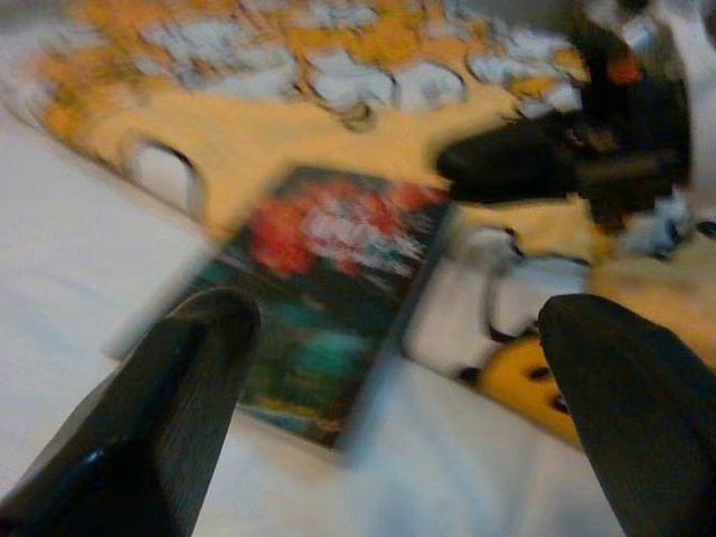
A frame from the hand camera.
depth to point (x=267, y=30) - 0.784 m
viewer distance to point (x=145, y=206) - 0.357 m
direct distance point (x=449, y=82)–point (x=212, y=66) - 0.333 m
point (x=472, y=437) or point (x=212, y=66) in front - Point (x=472, y=437)
dist point (x=463, y=411) to point (x=33, y=160) - 0.450 m
depth order point (x=449, y=82) vs point (x=463, y=411) - farther - Point (x=449, y=82)
depth of point (x=33, y=160) - 0.425 m
